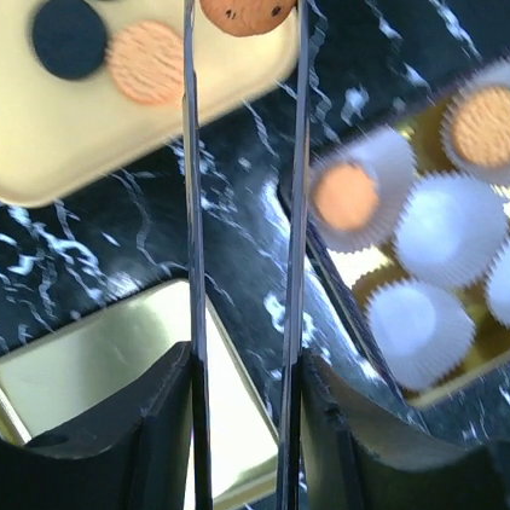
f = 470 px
Q1. If the gripper were moved to the right, would it end up farther from the speckled brown cookie seen at x=490, y=126?
A1. no

Q2. For moving the gold tin seen at x=44, y=383 to the orange cookie seen at x=146, y=51, state the direction in the image: up or down.
A2. up

Q3. in the frame, does the speckled brown cookie seen at x=490, y=126 sit left or right of the gold tin seen at x=44, y=383?
A3. right

Q4. Which side of the image would the speckled brown cookie seen at x=490, y=126 move toward on its way to the orange cookie seen at x=146, y=51, the left or the right?
A4. left

Q5. Reply with right or left: which side of the speckled brown cookie seen at x=490, y=126 is the black cookie seen at x=68, y=29 on in the image?
A5. left

Q6. Ignoring horizontal offset, is the gold tin seen at x=44, y=383 down or up from the black cookie seen at x=68, y=29 in the frame?
A6. down

